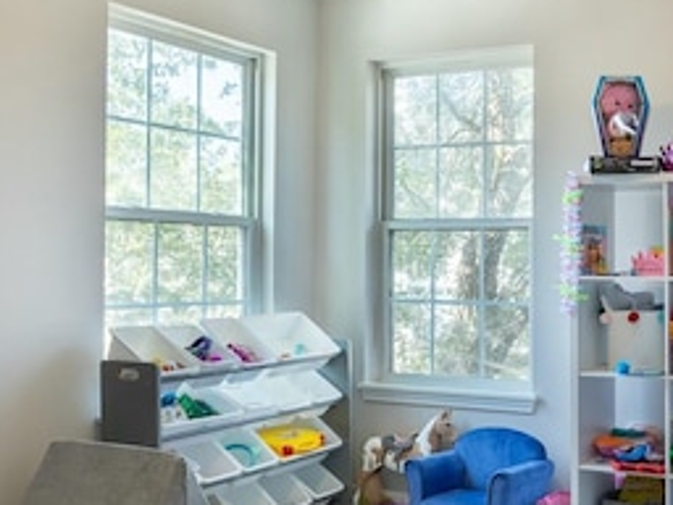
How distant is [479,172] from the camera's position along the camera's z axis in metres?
4.93

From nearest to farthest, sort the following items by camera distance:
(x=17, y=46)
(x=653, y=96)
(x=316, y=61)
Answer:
(x=17, y=46)
(x=653, y=96)
(x=316, y=61)

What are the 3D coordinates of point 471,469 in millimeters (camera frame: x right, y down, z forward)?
(613, 979, 4527)

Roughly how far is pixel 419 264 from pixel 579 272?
3.92 ft

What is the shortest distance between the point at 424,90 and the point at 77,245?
2.01 metres

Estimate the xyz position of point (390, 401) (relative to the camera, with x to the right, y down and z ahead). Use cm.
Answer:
(27, 74, 500)

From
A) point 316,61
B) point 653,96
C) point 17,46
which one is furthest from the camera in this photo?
point 316,61

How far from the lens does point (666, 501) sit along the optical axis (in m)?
3.86

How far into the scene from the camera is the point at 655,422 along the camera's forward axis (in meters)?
4.32

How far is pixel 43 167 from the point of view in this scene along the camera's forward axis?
380 centimetres

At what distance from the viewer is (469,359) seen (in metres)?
4.89

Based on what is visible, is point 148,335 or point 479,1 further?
point 479,1

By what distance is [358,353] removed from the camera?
510 cm

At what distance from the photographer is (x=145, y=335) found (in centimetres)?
402

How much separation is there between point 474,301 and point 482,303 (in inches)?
1.8

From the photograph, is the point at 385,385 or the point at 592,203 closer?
the point at 592,203

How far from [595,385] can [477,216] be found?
1104 mm

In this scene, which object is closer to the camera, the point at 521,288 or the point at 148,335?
the point at 148,335

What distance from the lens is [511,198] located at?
15.8 ft

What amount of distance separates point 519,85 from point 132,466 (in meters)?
2.66

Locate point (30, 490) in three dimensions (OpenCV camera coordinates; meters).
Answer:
(-0.98, 0.77, 3.29)

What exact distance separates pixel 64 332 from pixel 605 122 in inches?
88.1

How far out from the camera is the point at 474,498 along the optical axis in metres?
4.26
